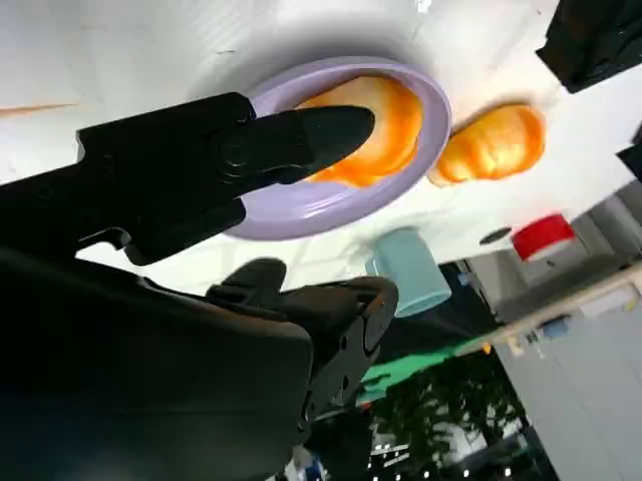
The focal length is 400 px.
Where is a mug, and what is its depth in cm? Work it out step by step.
Location: (402, 260)
Opposite edges: (383, 234), (425, 310)
Size in pixels = √((425 − 383)² + (310 − 234)²) = 87 px
Physical size ≈ 11.1 cm
Depth = focal length × physical size / size in pixels = 400 × 11.1 / 87 = 51.0 cm
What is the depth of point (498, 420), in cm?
344.9
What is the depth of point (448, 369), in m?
3.694
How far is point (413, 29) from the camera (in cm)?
23.1
